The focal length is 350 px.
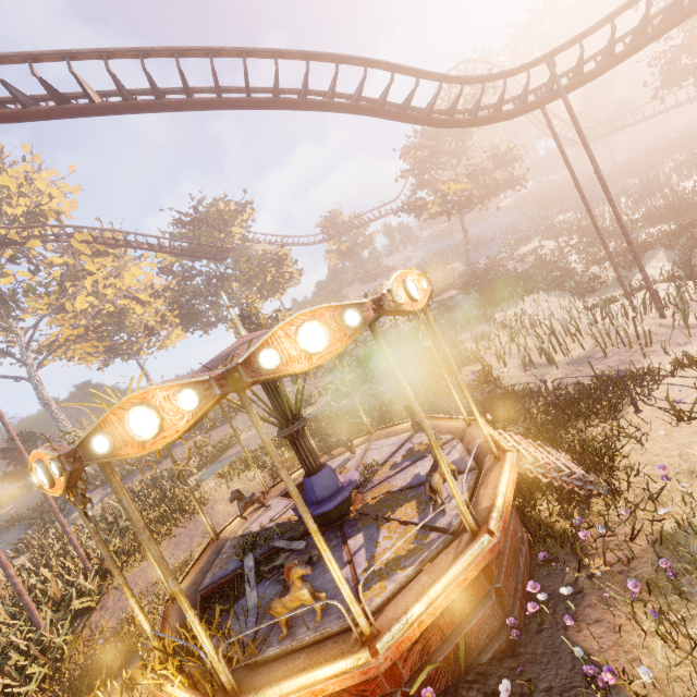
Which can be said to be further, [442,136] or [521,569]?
[442,136]

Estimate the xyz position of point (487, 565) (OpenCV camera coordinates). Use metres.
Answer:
(2.05, 3.20, 5.14)

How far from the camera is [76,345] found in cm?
3844

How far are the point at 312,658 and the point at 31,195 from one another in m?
47.9

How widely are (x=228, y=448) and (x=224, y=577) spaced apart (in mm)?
15790

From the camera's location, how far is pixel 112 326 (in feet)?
133

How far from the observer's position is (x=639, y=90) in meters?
65.5

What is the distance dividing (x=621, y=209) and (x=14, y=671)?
41248mm

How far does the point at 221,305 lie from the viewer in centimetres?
4431

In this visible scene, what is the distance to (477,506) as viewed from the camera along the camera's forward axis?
5.46 meters

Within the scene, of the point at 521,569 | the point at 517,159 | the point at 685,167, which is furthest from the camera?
the point at 685,167

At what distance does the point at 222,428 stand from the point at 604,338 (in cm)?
2517

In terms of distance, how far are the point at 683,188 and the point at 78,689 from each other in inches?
1535

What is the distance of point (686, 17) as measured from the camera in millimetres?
10617

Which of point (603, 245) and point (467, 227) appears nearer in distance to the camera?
point (603, 245)

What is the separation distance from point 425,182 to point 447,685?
37.0 m

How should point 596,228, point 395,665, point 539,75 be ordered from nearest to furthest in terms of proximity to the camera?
point 395,665
point 596,228
point 539,75

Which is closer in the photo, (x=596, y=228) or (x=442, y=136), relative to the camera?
(x=596, y=228)

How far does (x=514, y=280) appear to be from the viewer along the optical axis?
2594 cm

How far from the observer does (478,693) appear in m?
4.43

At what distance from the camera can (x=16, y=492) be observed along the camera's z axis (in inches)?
1420

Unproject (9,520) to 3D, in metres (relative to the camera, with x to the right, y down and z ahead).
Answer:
(-28.23, 14.27, 29.00)

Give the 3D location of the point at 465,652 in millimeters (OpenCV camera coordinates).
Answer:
(1590, 4135, 4734)
